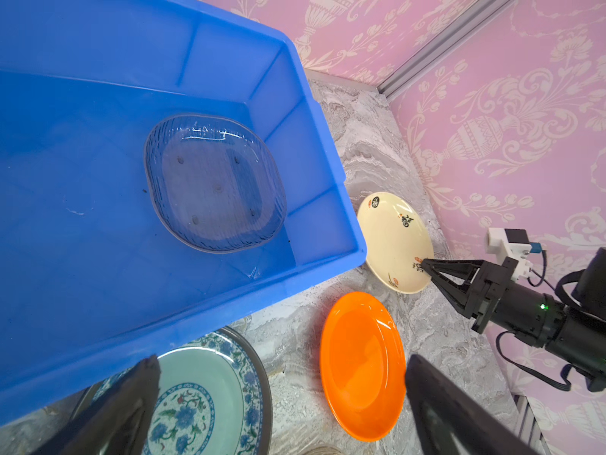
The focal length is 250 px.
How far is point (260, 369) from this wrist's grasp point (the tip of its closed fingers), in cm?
16.0

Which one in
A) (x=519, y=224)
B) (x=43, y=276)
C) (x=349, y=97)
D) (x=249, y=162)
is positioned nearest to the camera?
(x=43, y=276)

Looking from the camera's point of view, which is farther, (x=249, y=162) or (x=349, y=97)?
(x=349, y=97)

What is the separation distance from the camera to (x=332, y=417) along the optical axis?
28.9cm

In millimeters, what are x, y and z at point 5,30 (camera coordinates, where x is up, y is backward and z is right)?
(131, -161, -211)

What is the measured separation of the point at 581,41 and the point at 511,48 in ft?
0.30

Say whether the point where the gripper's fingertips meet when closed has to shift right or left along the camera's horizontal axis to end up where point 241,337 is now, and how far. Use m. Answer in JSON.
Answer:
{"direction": "left", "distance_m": 0.049}

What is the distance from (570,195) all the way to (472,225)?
158 mm

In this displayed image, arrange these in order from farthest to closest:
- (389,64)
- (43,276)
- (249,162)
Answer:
(389,64) > (249,162) > (43,276)

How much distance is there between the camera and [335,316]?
0.32 meters

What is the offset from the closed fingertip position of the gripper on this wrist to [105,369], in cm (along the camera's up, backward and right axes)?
(-1.0, -1.2, -8.0)

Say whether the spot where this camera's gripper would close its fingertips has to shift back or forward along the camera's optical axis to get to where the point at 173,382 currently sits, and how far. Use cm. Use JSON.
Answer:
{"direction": "forward", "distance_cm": 10.4}

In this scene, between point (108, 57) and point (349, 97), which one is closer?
point (108, 57)

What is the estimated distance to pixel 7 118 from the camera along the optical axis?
175mm

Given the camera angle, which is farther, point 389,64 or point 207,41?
point 389,64

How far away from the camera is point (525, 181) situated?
53.9 centimetres

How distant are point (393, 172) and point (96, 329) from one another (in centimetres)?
52.8

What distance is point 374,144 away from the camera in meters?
0.53

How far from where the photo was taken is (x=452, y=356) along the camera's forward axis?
1.553 ft

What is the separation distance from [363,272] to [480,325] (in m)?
0.16

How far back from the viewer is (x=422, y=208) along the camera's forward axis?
57.5cm

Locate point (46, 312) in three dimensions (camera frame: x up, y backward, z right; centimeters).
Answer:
(-5.4, -16.0, -17.6)

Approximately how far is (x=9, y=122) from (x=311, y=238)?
27.3cm

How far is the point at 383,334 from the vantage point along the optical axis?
1.189 ft

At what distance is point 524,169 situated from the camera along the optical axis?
0.54m

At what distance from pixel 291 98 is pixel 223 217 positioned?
0.466 ft

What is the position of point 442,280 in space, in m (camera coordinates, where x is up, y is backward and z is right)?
(-0.071, -0.386, 0.199)
